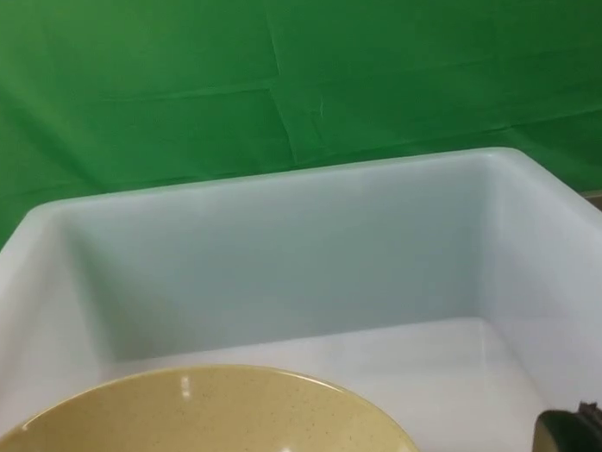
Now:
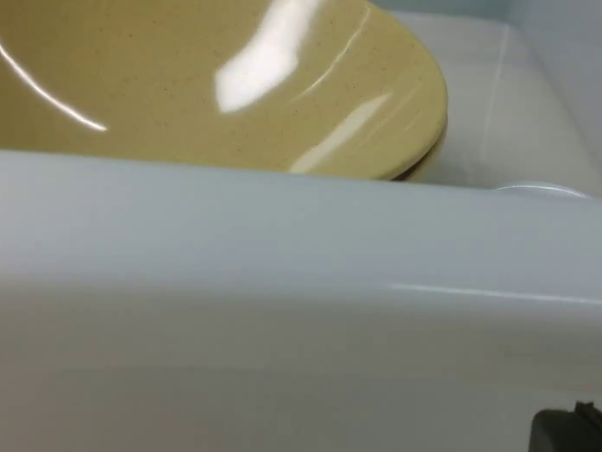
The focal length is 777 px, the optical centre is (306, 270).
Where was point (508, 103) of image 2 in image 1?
[496, 404]
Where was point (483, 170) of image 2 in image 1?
out of view
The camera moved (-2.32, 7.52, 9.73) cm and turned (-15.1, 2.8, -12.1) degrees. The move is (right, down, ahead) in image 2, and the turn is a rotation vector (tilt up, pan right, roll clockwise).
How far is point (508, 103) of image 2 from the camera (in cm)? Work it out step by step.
Match in image 1: (496, 404)
Lens distortion: small
Without the rotation = (496, 404) rotated by (15.1, -2.8, 12.1) degrees = (443, 231)
Parallax in y = 231 − 103 = 128 px
Pixels from centre = 231 − 270 = -39 px
Depth = (focal length × move down − pixels from centre × move ahead) / parallax = (777 × 7.52 − (-39) × 9.73) / 128 = (5843.04 − (-379.47)) / 128 = 6222.51 / 128 = 48.6 cm
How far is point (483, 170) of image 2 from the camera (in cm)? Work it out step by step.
Match in image 1: out of view, so can't triangulate
Depth ≈ 42.4 cm
